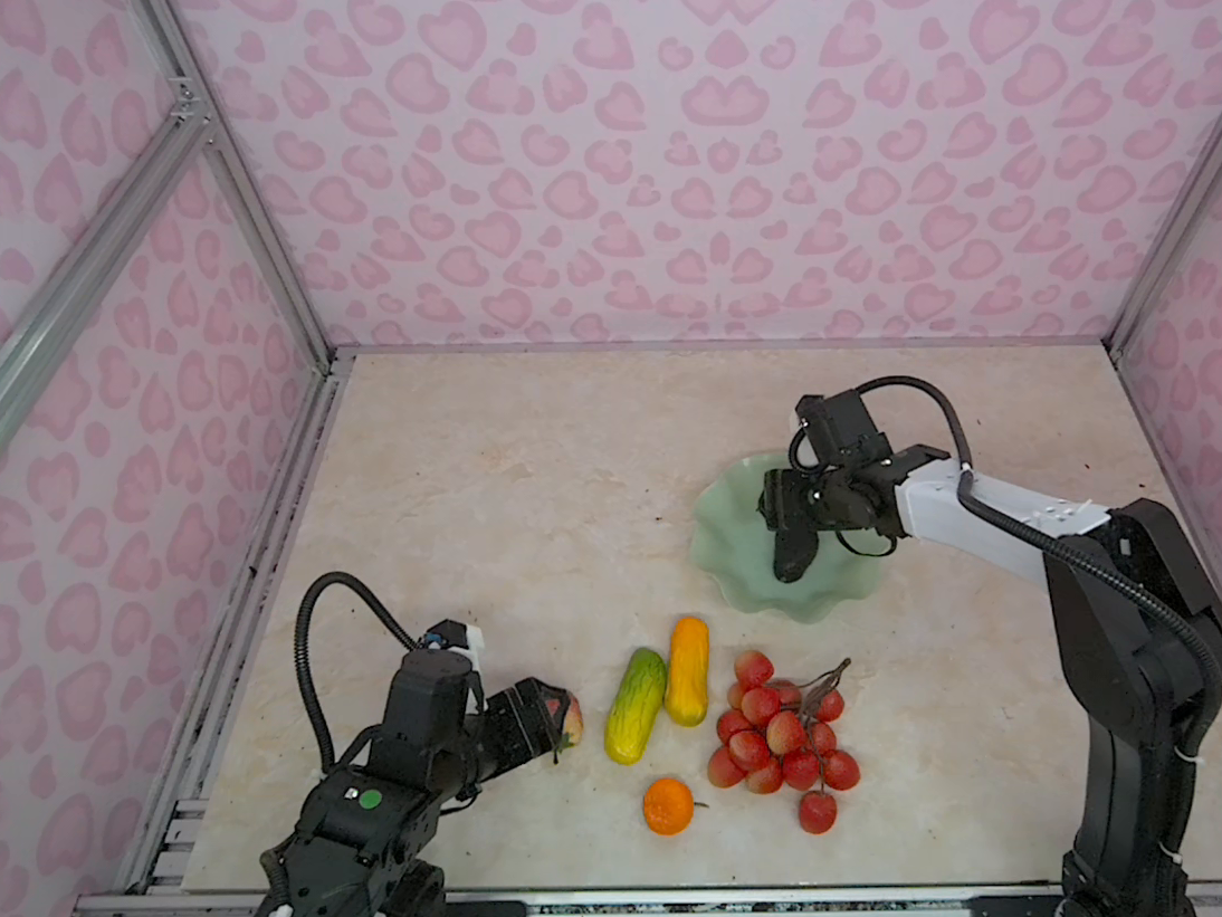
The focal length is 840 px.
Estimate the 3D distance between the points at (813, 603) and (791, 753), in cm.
18.8
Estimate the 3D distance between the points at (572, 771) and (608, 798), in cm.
4.6
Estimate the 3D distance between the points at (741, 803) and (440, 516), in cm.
49.9
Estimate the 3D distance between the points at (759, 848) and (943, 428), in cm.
59.6
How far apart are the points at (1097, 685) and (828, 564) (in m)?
0.452
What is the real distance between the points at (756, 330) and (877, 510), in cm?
56.9
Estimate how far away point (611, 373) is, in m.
1.210
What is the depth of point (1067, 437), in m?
1.125
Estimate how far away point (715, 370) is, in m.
1.217
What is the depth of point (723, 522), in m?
1.004
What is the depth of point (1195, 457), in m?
1.119
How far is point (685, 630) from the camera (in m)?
0.912
